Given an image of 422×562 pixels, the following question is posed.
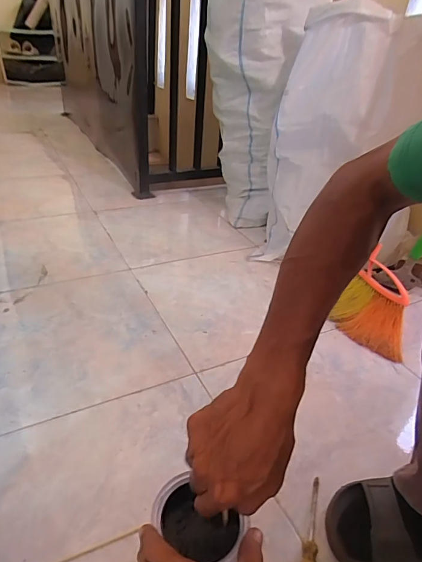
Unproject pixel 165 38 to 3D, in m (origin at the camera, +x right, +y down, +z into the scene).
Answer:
(-0.244, -1.307, 2.104)

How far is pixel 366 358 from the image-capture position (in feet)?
2.594

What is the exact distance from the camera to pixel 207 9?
1.086 m

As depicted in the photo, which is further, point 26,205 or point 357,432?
point 26,205

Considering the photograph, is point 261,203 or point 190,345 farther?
point 261,203

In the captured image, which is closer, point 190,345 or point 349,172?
point 349,172

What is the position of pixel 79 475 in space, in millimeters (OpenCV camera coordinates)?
(-185, 275, 523)

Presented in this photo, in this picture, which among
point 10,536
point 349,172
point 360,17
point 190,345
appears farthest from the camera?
point 360,17

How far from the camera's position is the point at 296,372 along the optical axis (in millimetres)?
326

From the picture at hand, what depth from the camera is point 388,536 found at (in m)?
0.449

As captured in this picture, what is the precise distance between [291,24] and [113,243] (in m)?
0.755

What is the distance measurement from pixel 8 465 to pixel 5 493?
4.3cm

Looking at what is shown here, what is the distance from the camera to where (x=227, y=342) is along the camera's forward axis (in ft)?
2.575

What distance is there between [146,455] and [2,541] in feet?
0.649

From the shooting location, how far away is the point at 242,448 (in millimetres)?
309

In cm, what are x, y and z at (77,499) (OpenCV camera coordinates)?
(-17.9, 29.2, 49.6)

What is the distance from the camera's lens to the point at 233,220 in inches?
52.51

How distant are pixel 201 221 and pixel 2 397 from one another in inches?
33.00

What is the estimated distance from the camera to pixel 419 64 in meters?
0.975

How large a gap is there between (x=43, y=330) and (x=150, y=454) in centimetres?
36.2

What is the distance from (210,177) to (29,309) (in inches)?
37.13

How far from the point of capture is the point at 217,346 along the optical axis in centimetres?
77.7

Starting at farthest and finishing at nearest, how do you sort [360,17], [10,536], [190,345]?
[360,17]
[190,345]
[10,536]
